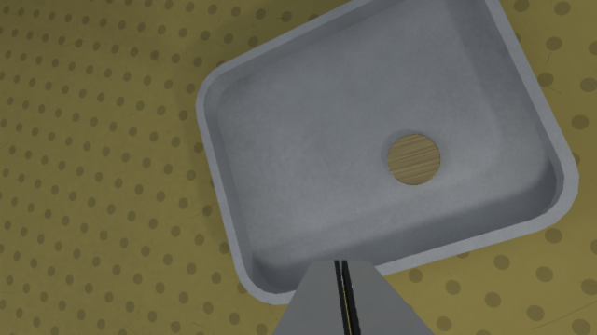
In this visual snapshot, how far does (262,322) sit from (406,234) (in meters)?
0.08

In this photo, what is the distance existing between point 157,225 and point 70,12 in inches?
5.84

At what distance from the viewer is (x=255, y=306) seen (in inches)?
7.60

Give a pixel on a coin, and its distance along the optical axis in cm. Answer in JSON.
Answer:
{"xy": [413, 159], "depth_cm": 17.3}

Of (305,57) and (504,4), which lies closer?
(504,4)

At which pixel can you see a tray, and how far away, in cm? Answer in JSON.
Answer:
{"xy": [340, 127], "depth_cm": 18.7}

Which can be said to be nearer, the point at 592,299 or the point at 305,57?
the point at 592,299

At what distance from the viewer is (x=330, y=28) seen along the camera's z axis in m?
0.19

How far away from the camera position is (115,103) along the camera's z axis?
23.8 cm

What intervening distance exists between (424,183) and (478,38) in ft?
0.21

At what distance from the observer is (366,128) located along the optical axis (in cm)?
18.3

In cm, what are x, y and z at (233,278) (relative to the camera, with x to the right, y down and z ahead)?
(-3.1, 5.2, 19.9)

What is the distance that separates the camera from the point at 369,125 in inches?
7.21

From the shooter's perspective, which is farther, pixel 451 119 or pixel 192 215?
pixel 192 215

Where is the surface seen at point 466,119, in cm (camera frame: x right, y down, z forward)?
(6.7, -2.0, 17.0)

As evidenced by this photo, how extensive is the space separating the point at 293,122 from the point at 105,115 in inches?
4.53

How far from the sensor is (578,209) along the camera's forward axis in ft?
0.51

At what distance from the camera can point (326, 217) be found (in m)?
0.18

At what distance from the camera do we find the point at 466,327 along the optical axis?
0.16 meters
